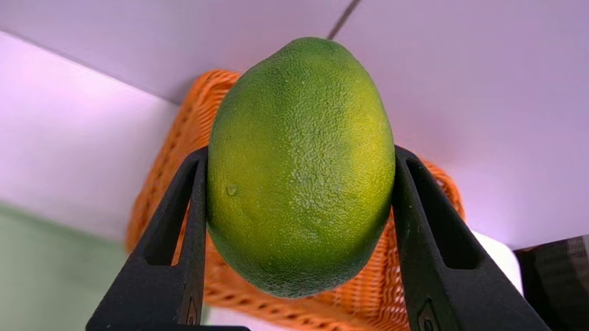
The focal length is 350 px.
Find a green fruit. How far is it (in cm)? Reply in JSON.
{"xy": [302, 150], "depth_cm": 9.4}
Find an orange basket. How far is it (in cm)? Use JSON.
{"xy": [326, 317], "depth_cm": 27.6}
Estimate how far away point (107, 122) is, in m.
0.357
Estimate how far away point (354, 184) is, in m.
0.096
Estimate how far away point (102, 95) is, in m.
0.368
